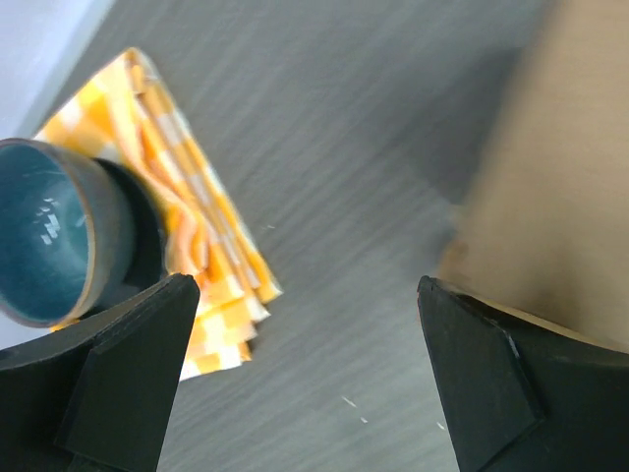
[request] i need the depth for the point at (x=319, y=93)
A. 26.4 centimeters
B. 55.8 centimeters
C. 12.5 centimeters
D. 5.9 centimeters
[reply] A. 26.4 centimeters
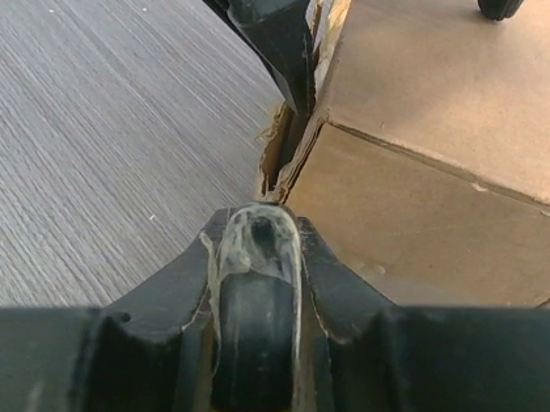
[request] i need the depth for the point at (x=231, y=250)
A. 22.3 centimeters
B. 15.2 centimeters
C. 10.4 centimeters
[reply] C. 10.4 centimeters
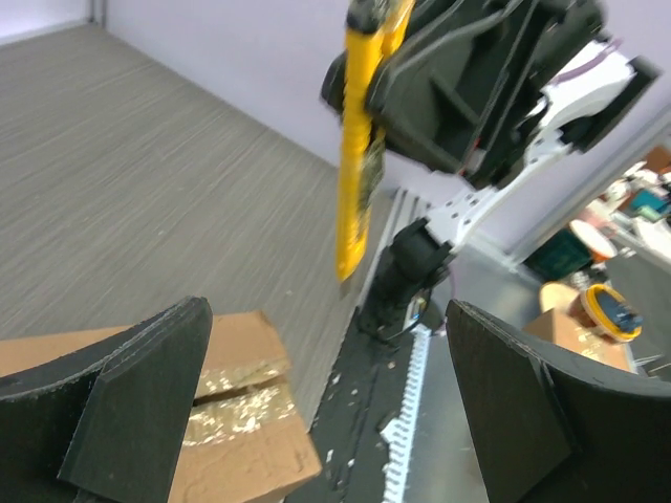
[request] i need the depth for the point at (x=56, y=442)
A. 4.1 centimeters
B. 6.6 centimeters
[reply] B. 6.6 centimeters
